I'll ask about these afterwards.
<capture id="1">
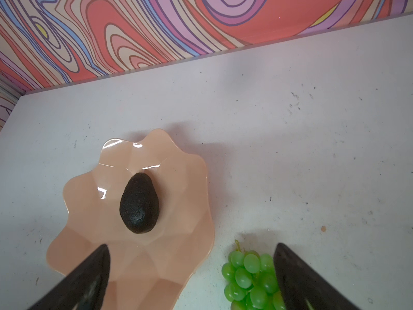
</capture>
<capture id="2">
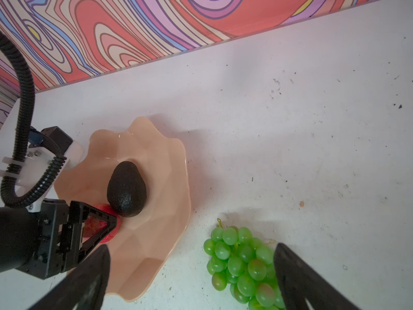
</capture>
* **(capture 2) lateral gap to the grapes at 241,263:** Right: 5.9cm
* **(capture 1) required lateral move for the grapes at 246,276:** Right
